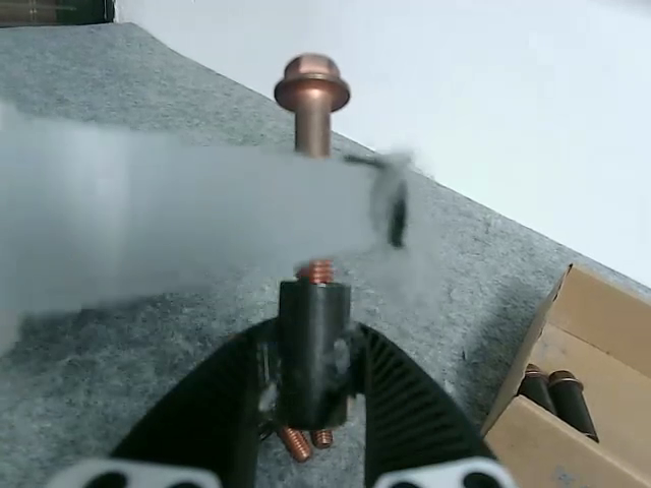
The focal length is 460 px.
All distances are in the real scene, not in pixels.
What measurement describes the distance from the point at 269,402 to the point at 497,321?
0.251 meters

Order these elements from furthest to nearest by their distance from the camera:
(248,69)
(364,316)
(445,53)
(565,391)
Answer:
(248,69), (445,53), (364,316), (565,391)

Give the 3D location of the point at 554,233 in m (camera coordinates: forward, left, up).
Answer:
(0.440, -0.207, 0.011)

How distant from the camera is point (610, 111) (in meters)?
0.380

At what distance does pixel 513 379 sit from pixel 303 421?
167 millimetres

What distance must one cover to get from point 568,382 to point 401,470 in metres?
0.227

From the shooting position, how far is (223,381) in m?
0.097

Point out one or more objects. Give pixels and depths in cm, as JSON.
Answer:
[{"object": "black cylindrical sleeve", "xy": [314, 310], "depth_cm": 11.4}]

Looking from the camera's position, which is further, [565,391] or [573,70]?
[573,70]

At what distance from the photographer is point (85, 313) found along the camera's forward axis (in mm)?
250

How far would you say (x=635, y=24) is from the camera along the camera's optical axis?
13.81 inches

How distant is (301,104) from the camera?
115 mm

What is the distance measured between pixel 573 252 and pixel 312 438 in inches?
12.81

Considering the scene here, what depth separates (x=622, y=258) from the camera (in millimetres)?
417

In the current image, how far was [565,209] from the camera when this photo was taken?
0.428 meters

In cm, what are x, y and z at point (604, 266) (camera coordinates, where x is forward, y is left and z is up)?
(42.5, -24.6, -2.1)

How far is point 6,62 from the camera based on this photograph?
1.611ft

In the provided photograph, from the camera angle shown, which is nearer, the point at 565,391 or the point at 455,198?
the point at 565,391
